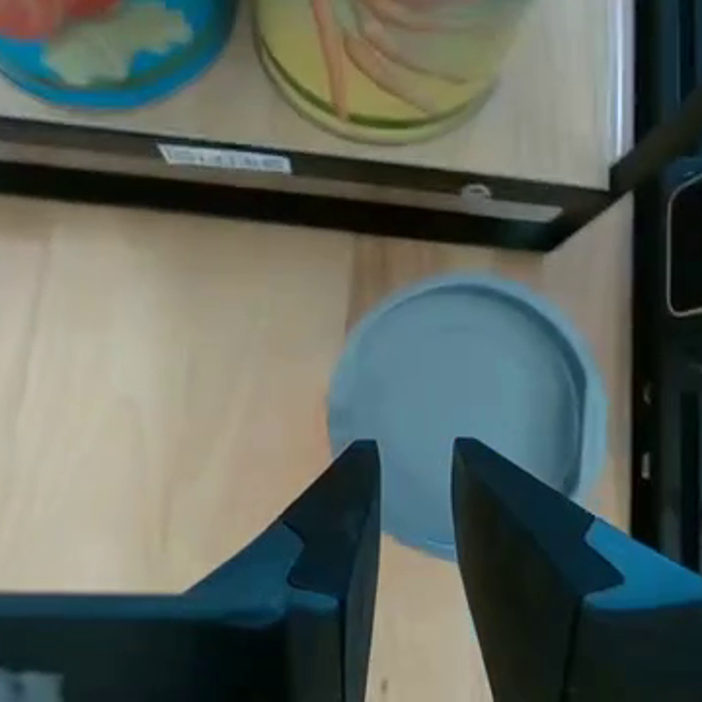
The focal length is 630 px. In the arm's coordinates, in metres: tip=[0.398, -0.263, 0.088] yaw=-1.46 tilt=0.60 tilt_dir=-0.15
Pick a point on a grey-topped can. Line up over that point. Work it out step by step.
Grey-topped can: at (467, 408)
Spot straight below the gripper: (335, 485)
Error right in the image ≈ 0.021 m
Error up in the image ≈ 0.015 m
Image right, in the arm's axes = (cos(yaw), sin(yaw)) = (cos(-1.46), sin(-1.46)) = (0.111, -0.994)
Image up, in the arm's axes = (-sin(yaw), cos(yaw)) = (0.994, 0.111)
Move = error right × image right + error up × image up = 0.021 × (0.111, -0.994) + 0.015 × (0.994, 0.111) = (0.017, -0.019) m
Goal = tip + move = (0.398, -0.263) + (0.017, -0.019) = (0.415, -0.282) m
Length of the move = √(0.017² + (-0.019)²) = 0.025 m
Lined up before the move (within 0.02 m)? 0.025 ≥ 0.02, so no
